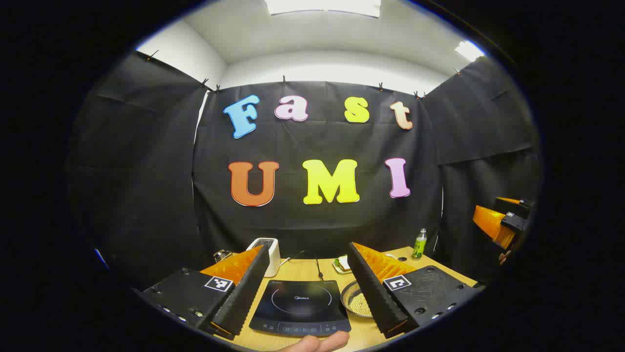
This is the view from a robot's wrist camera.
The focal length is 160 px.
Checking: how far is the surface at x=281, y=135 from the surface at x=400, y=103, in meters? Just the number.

0.990

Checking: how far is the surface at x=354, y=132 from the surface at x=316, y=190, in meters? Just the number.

0.491

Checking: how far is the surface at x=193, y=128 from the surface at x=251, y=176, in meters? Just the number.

0.570

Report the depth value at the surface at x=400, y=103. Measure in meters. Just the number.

0.980

